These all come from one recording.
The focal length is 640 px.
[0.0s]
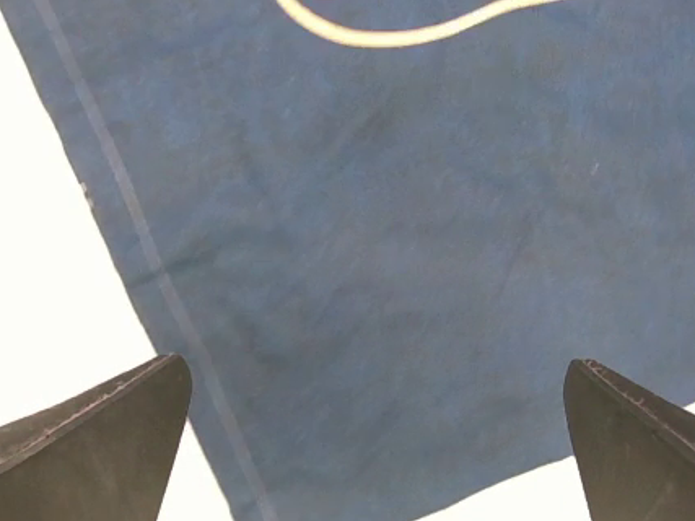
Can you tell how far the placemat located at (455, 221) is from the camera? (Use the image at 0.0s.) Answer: It's roughly 0.334m from the lens.
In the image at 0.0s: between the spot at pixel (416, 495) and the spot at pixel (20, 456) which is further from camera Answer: Farther: the spot at pixel (416, 495)
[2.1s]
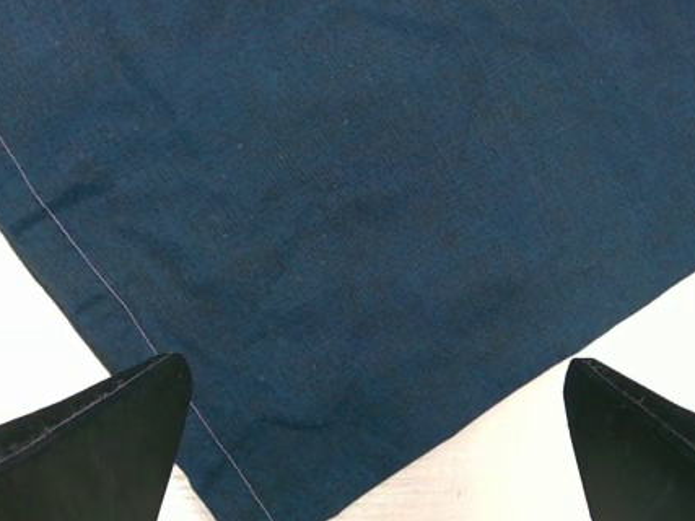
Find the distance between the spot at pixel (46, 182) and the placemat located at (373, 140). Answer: approx 0.136m
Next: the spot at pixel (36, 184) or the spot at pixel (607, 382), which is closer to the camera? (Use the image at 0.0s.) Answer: the spot at pixel (607, 382)
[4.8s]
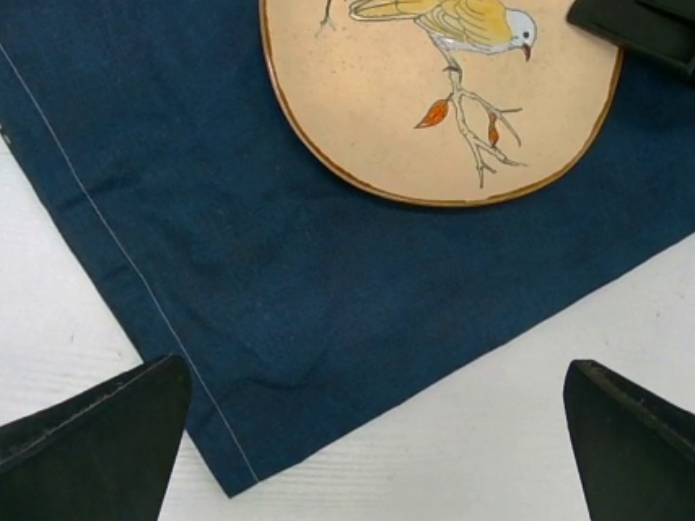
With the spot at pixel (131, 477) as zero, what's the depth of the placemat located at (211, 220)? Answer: It's 0.221m deeper.
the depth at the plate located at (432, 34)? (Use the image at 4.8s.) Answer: The depth is 0.350m.
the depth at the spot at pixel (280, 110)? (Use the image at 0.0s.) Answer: Roughly 0.323m from the viewpoint.
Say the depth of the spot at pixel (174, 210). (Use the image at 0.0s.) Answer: Close to 0.322m.
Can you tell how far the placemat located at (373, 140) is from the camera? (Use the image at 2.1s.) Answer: The depth is 0.281m.
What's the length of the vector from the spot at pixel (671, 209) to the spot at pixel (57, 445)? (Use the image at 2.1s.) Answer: Just about 0.286m.
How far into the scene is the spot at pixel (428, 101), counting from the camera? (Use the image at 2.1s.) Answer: I'd estimate 0.283m.
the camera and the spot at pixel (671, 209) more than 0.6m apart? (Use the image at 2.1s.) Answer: No.
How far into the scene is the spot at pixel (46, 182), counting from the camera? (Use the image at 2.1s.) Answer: Approximately 0.269m.
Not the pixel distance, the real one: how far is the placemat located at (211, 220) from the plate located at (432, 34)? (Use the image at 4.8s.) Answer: Roughly 0.156m.
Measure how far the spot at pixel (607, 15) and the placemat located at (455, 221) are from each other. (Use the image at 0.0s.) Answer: Approximately 0.138m.
